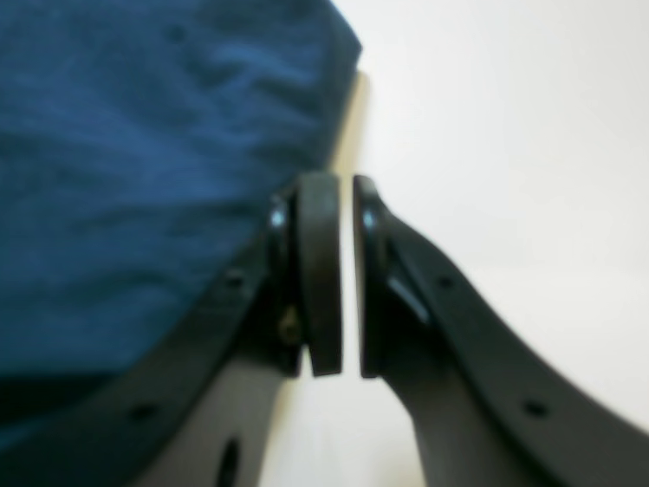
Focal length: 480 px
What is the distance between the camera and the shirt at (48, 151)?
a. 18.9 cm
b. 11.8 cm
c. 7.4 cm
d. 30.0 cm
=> a
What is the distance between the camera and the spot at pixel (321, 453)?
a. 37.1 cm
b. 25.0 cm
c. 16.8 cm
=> c
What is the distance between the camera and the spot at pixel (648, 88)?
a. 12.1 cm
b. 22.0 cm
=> b
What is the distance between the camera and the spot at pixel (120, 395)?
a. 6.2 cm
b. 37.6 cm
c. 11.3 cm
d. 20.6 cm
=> a
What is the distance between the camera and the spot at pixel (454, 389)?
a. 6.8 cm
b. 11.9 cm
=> a
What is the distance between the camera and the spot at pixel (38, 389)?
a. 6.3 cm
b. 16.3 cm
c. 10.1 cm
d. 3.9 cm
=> b
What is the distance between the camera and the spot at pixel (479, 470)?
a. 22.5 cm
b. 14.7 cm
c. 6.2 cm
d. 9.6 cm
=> c
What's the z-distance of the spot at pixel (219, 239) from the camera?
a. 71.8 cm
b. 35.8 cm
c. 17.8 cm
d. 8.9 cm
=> c
